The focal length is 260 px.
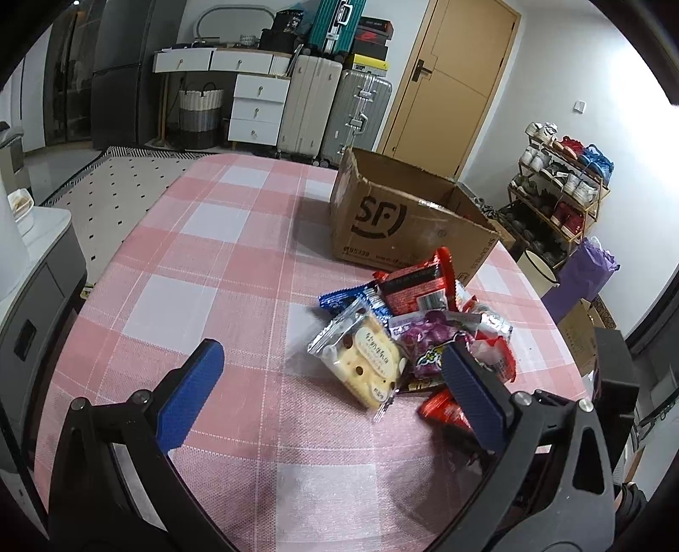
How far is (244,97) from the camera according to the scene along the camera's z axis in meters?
1.60

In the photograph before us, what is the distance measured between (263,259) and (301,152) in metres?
1.91

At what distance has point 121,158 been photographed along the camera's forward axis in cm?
145.0

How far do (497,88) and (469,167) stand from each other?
3.793 feet

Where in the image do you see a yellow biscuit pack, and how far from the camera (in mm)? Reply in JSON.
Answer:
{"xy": [365, 361], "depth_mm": 221}

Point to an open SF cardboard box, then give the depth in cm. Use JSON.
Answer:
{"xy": [394, 229], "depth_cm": 34.1}

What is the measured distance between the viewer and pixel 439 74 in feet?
6.74

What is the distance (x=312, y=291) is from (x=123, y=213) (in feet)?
4.45

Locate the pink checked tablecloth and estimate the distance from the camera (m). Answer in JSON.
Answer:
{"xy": [221, 297], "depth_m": 0.276}

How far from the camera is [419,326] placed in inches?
10.26

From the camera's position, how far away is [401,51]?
1875 mm

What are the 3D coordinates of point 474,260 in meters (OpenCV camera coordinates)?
(0.224, -0.012, 0.368)

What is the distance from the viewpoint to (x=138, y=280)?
0.831 feet

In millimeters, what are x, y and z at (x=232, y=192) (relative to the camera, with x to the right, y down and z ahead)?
(-179, -138, 445)

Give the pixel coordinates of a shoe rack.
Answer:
(561, 192)

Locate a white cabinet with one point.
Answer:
(26,264)

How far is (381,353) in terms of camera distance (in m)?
0.23

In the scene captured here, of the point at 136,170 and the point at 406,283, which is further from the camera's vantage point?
the point at 136,170

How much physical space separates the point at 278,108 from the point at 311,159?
51.8 cm

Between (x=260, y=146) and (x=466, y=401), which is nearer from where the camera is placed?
(x=466, y=401)

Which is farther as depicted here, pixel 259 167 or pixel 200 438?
pixel 259 167

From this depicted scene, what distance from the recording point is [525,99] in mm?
1807
